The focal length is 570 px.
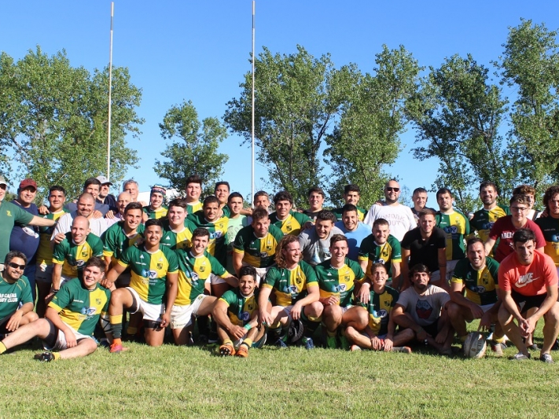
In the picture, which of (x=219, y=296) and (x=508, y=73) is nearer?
(x=219, y=296)

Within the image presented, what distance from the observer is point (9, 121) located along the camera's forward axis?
37.1 m

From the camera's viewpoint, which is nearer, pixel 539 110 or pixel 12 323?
pixel 12 323

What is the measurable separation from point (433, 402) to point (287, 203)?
3.92m

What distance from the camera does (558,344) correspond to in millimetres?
7145

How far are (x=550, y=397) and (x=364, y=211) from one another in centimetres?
562

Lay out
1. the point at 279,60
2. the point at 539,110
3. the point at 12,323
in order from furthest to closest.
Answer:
the point at 279,60, the point at 539,110, the point at 12,323

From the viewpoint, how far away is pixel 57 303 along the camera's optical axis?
6.54 metres

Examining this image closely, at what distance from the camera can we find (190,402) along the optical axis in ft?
14.1

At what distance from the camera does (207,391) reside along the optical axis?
4687 millimetres

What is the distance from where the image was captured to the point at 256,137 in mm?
37566

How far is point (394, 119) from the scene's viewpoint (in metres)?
34.6

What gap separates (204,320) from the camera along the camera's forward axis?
762 centimetres

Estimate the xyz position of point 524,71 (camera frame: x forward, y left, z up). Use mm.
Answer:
(31426, -13693, 7720)

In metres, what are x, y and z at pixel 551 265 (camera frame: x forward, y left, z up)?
(6.11, -2.97, -0.61)

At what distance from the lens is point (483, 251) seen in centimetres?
658

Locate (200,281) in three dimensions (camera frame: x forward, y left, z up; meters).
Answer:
(7.30, 1.01, -0.92)

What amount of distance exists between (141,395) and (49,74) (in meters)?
38.0

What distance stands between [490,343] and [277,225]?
3107mm

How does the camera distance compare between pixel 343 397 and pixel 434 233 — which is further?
pixel 434 233

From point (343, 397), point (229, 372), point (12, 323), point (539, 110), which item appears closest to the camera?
point (343, 397)

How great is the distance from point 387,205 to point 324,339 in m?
2.29

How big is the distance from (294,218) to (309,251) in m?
0.82
